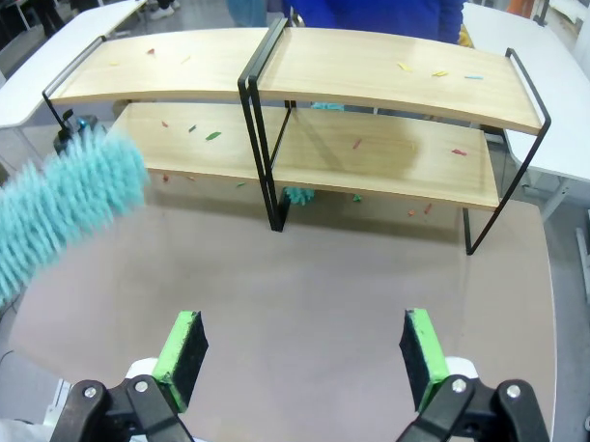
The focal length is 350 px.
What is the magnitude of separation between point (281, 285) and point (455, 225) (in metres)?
0.385

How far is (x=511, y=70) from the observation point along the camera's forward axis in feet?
1.466

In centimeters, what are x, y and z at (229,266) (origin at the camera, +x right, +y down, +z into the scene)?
(-13.0, 9.0, 67.7)

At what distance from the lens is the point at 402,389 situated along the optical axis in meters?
0.525

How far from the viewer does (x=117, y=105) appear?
2.135 m

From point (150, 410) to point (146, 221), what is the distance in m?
0.743

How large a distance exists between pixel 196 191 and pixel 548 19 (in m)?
2.279

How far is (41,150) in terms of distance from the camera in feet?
7.275

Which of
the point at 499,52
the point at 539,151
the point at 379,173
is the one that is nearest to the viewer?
the point at 379,173

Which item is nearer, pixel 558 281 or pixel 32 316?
pixel 32 316

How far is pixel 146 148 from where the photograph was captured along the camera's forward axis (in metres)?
0.653

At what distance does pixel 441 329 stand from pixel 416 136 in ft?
1.184

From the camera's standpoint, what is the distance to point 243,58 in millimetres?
484

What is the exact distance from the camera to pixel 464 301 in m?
0.597

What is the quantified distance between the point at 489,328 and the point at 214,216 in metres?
0.607

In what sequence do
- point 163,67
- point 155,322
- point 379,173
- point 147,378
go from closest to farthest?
point 147,378 < point 163,67 < point 379,173 < point 155,322

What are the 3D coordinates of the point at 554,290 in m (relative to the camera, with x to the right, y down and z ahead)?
(1.198, 0.316, 1.269)

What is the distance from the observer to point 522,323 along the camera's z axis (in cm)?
55.6

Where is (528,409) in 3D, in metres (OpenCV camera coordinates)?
(0.062, 0.050, 0.068)

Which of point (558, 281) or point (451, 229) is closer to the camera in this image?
point (451, 229)

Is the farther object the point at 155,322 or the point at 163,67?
the point at 155,322

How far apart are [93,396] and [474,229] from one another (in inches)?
29.35

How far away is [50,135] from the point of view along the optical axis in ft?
7.516
